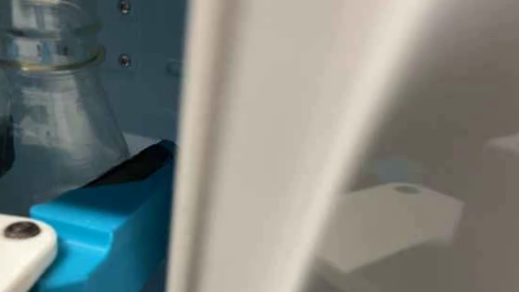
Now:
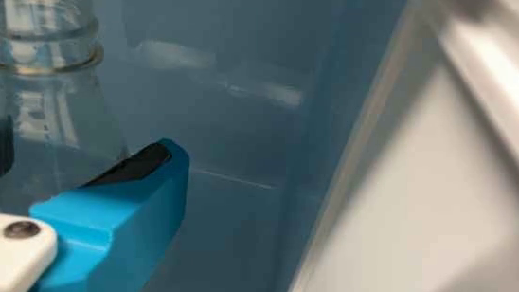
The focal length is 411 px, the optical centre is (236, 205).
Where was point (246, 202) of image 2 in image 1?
hidden
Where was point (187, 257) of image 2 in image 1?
out of view
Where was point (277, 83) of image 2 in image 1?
hidden
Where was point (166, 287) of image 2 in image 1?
out of view
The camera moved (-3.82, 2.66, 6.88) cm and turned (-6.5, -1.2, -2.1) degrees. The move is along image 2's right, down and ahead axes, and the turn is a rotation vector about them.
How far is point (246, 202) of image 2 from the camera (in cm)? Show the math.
Same point in image 1: hidden, so can't triangulate
Depth by eye ~ 25.2 cm
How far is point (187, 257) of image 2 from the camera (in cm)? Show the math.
Same point in image 1: out of view, so can't triangulate
Depth by eye ~ 21.5 cm
